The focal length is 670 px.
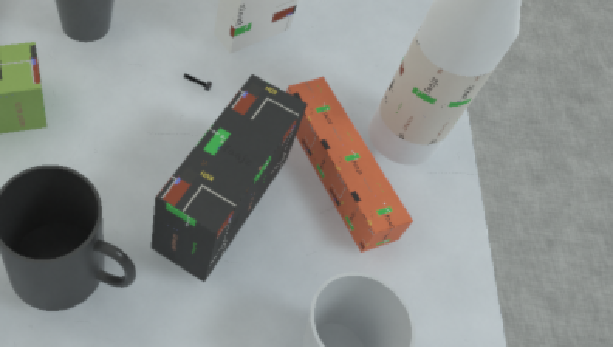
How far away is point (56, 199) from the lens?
582mm

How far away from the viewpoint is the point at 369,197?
0.671 metres

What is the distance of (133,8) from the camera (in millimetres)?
790

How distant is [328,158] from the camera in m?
0.689

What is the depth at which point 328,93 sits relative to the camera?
28.68 inches

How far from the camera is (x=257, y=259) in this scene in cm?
65.7

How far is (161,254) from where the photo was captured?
0.633 meters

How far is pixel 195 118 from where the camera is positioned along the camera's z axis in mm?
726

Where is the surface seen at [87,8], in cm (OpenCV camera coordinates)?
(-23.6, -17.9, 69.3)

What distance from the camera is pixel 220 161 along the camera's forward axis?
0.583 meters
